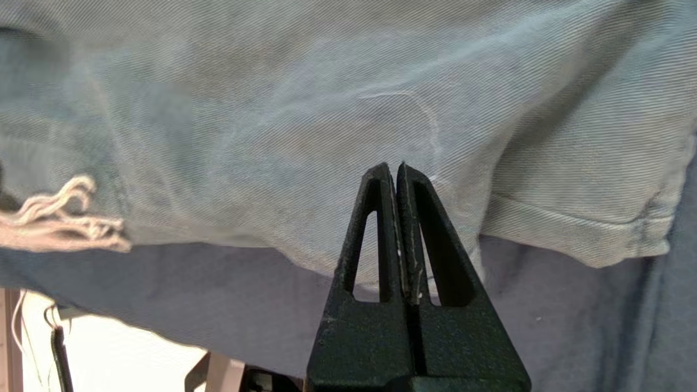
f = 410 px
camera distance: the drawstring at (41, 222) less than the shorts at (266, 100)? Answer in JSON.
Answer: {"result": false}
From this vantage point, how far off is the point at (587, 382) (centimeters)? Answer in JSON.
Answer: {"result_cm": 23.7}
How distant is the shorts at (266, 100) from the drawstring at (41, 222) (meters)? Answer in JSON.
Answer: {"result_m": 0.179}
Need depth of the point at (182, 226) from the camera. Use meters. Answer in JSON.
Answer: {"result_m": 0.235}
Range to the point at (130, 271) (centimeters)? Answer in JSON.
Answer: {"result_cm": 36.6}
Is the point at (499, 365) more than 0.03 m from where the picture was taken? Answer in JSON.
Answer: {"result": true}
